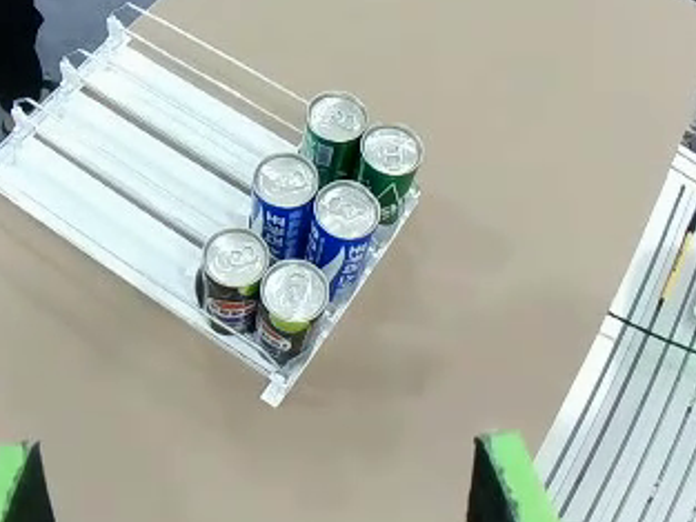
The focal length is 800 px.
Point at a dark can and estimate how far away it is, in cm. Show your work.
Position in the image: (294, 287)
Opposite edges: (262, 298), (313, 324)
Apparent span = √((313 - 262)² + (324 - 298)²) = 57 px
Real span ≈ 4.3 cm
Distance from the camera = focal length × real span / apparent span = 800 × 4.3 / 57 = 60.4 cm
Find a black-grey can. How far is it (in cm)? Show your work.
Position in the image: (236, 254)
Opposite edges: (203, 280), (261, 280)
Apparent span = 261 - 203 = 58 px
Real span ≈ 4.4 cm
Distance from the camera = focal length × real span / apparent span = 800 × 4.4 / 58 = 60.7 cm
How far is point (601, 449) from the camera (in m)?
0.80
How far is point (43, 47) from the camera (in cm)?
200.5
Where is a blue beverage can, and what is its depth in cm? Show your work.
Position in the image: (285, 181)
Opposite edges: (253, 205), (311, 209)
Apparent span = √((311 - 253)² + (209 - 205)²) = 58 px
Real span ≈ 4.5 cm
Distance from the camera = focal length × real span / apparent span = 800 × 4.5 / 58 = 62.1 cm
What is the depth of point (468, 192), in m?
0.79
